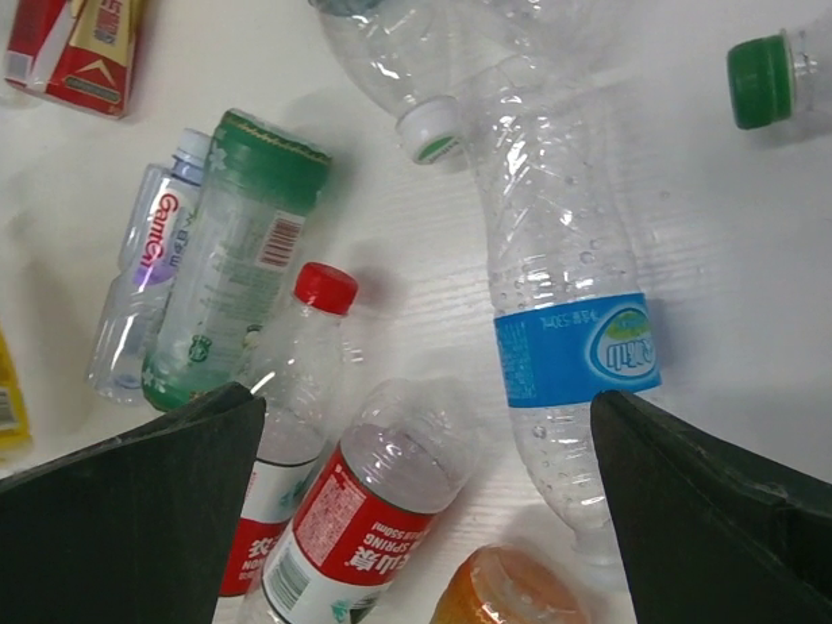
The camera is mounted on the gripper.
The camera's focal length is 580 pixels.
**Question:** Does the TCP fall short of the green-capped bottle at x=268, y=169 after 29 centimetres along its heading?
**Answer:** No.

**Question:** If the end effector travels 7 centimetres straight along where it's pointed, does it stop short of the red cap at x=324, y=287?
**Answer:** Yes.

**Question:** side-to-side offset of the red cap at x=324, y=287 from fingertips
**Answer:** 5.4 centimetres to the left.

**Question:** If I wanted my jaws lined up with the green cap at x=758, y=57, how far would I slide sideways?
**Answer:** 11.8 centimetres to the right.

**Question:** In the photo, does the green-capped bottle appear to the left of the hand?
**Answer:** Yes.

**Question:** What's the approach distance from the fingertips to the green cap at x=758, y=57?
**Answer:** ~12.3 centimetres.

